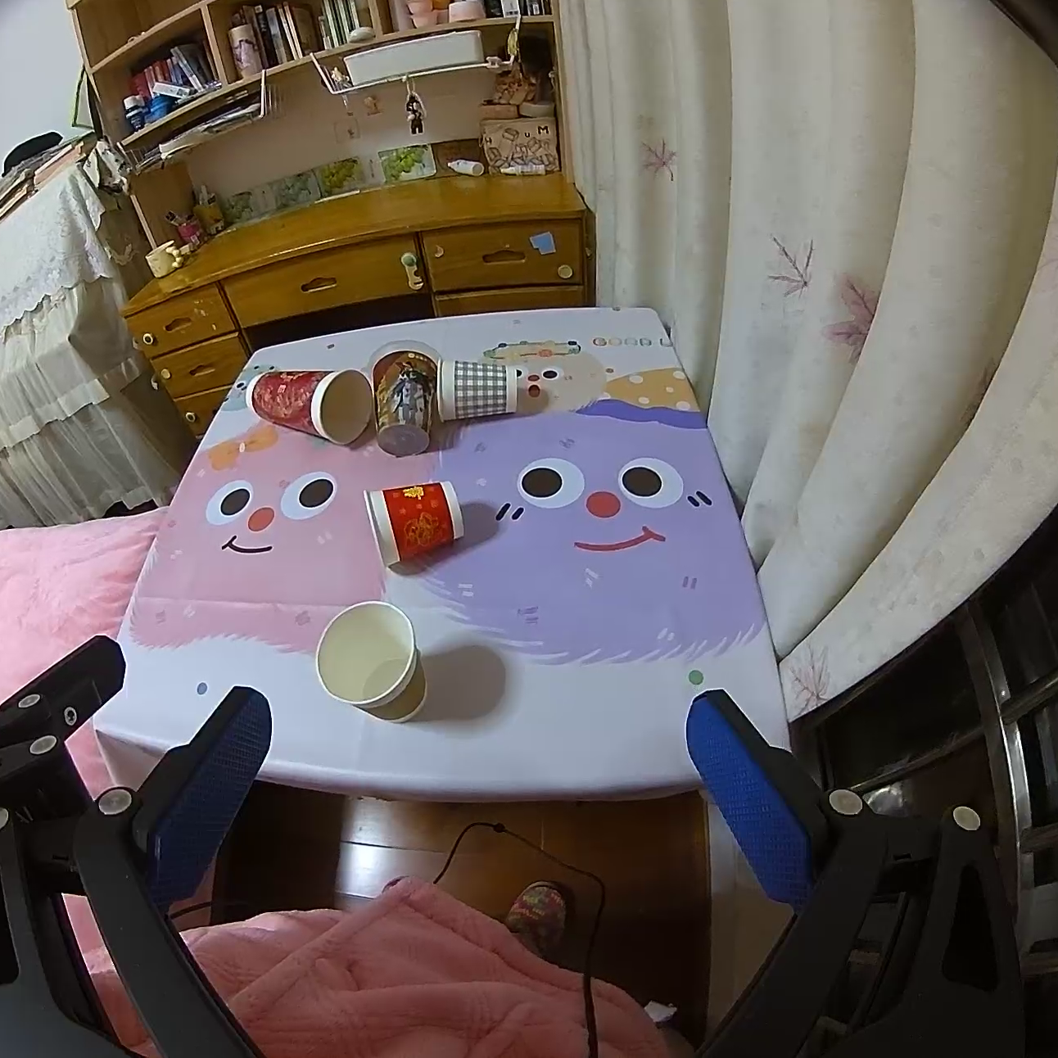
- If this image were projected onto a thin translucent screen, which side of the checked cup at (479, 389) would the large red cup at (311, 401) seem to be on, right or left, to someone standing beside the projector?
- Left.
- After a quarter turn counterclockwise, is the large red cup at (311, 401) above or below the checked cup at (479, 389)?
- Below.
